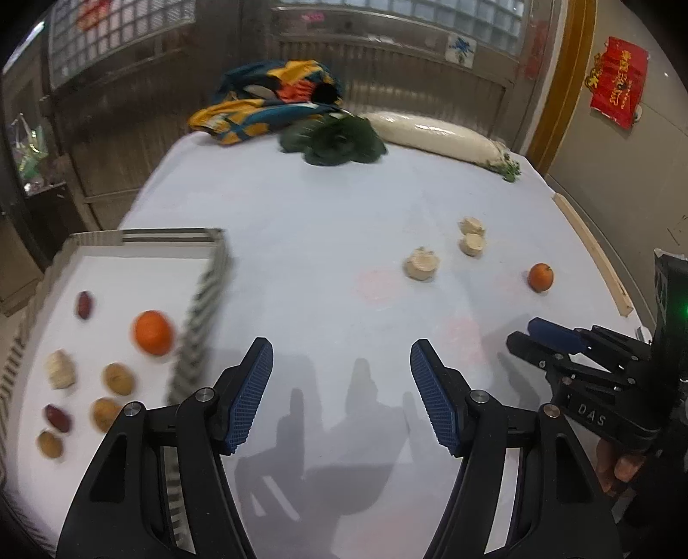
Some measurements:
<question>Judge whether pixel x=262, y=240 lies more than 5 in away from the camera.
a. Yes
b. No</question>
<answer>a. Yes</answer>
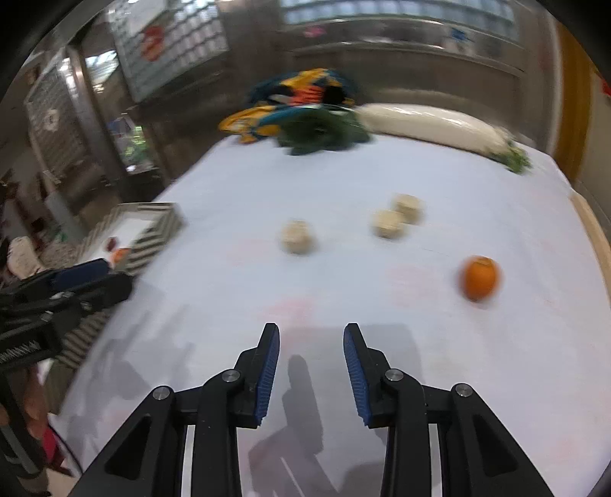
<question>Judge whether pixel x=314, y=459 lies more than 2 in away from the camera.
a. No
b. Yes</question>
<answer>b. Yes</answer>
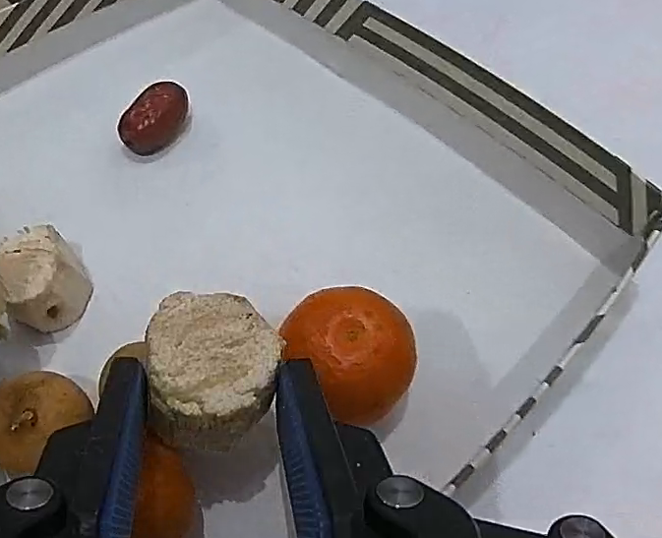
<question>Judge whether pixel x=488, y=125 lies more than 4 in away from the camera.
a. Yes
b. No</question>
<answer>a. Yes</answer>
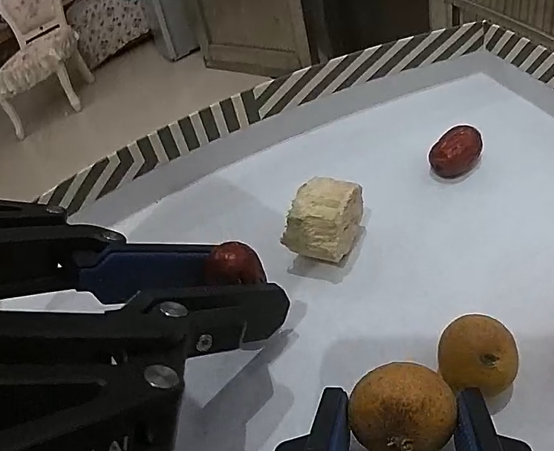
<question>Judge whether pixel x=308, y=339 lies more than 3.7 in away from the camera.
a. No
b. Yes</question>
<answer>b. Yes</answer>
